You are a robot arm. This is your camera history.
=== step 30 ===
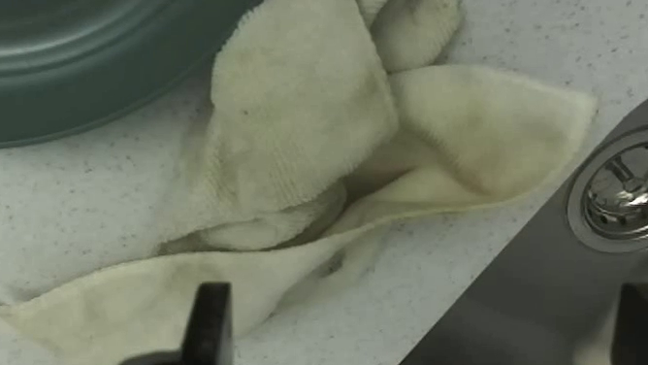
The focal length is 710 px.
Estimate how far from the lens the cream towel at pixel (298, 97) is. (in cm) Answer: approx. 23.6 cm
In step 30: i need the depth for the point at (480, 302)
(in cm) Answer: approx. 47.8 cm
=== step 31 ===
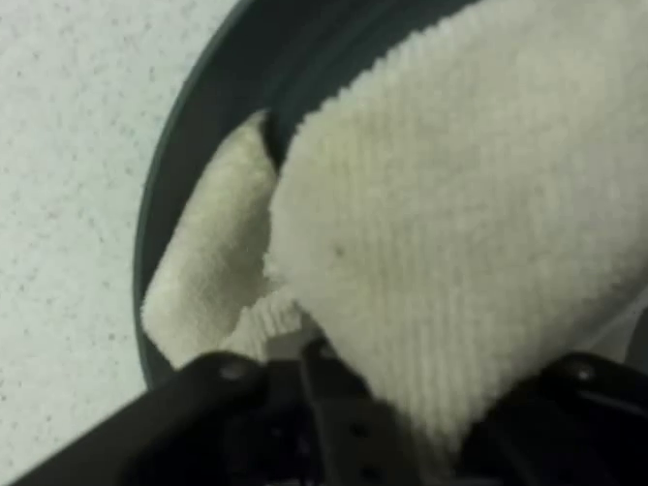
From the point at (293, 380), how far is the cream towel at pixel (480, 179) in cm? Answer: approx. 4.7 cm
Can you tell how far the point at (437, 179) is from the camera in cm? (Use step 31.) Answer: approx. 12.3 cm
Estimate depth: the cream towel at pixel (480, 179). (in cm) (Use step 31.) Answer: approx. 12.2 cm
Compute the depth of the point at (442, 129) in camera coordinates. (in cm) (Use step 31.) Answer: approx. 12.5 cm
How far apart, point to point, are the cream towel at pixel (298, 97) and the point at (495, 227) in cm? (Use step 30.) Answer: approx. 14.5 cm
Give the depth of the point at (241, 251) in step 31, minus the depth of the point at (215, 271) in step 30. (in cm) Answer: -11.9 cm
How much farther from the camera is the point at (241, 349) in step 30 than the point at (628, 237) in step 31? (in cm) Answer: 24.3 cm
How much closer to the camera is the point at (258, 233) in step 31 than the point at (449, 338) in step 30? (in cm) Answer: 26.6 cm
